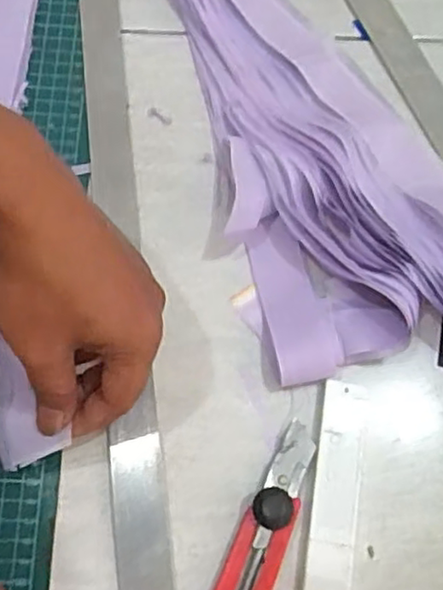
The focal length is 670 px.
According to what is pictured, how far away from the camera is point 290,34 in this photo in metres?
0.455

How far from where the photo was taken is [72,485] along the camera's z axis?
0.368m

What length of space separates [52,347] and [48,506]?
0.371 ft

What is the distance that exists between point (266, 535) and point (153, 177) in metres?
0.227

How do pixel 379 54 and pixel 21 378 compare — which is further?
pixel 379 54

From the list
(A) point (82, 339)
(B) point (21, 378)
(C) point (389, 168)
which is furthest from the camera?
(C) point (389, 168)

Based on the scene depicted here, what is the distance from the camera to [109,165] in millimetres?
431

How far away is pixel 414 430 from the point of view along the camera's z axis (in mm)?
383

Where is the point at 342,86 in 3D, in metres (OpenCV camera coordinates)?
(0.082, -0.142, 0.452)

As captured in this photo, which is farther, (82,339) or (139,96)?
(139,96)

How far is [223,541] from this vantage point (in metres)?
0.363

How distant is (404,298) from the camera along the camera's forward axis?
1.259 feet

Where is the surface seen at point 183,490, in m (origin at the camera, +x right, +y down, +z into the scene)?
(-0.021, 0.110, 0.373)

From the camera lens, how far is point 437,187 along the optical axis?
424 mm

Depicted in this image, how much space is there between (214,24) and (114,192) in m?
0.140

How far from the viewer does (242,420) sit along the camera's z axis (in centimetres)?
38.5

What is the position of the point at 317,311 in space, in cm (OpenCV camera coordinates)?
(5.8, 1.0, 40.2)

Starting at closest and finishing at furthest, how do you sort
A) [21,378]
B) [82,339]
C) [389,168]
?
[82,339] < [21,378] < [389,168]

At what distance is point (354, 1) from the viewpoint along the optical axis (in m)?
0.480

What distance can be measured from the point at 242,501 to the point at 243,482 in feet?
0.034

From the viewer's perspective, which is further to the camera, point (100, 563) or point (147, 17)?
point (147, 17)

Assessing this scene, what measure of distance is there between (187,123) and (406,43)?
16.8 centimetres
